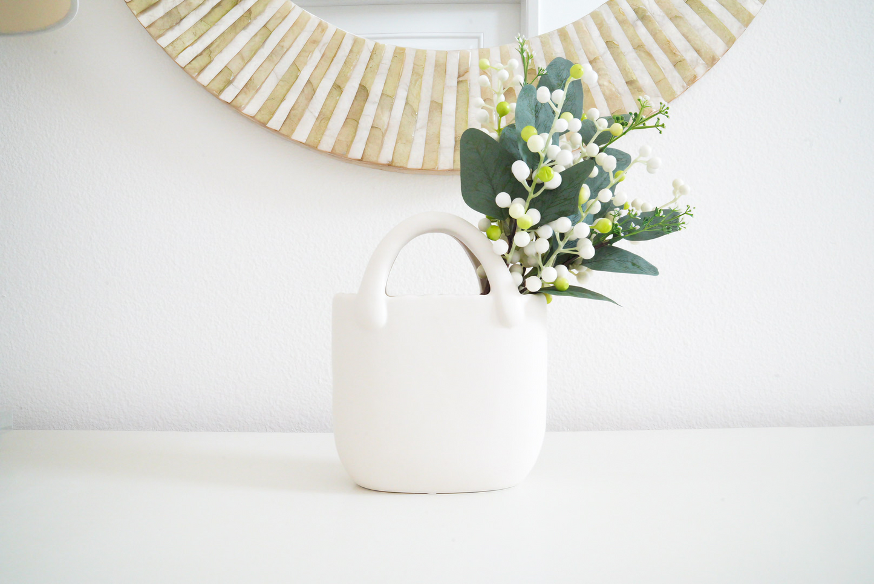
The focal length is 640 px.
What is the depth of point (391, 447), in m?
0.482
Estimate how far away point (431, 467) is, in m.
0.484
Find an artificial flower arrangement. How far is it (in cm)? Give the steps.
Pixel: (560, 180)
Edges: (508, 62), (610, 300)
Size in pixels = sqrt((610 - 508)^2 + (300 - 62)^2) = 259 px
Actual size ≈ 20.0 cm
Depth = focal length * actual size / size in pixels = 640 * 20.0 / 259 = 49.4 cm
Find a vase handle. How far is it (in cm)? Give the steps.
Pixel: (464, 237)
Edges: (368, 265), (506, 267)
Size in pixels = sqrt((506 - 368)^2 + (267 - 265)^2) = 138 px
Actual size ≈ 10.4 cm
Depth = focal length * actual size / size in pixels = 640 * 10.4 / 138 = 48.2 cm
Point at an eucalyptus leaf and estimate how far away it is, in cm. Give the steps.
Pixel: (486, 173)
Edges: (473, 127), (501, 218)
Size in pixels = sqrt((501 - 473)^2 + (218 - 127)^2) = 95 px
Actual size ≈ 7.3 cm
Depth = focal length * actual size / size in pixels = 640 * 7.3 / 95 = 49.2 cm
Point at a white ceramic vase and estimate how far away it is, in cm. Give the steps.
Pixel: (440, 375)
Edges: (434, 212), (440, 489)
Size in pixels = sqrt((440 - 434)^2 + (489 - 212)^2) = 277 px
Actual size ≈ 20.9 cm
Depth = focal length * actual size / size in pixels = 640 * 20.9 / 277 = 48.3 cm
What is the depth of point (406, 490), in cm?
49.6
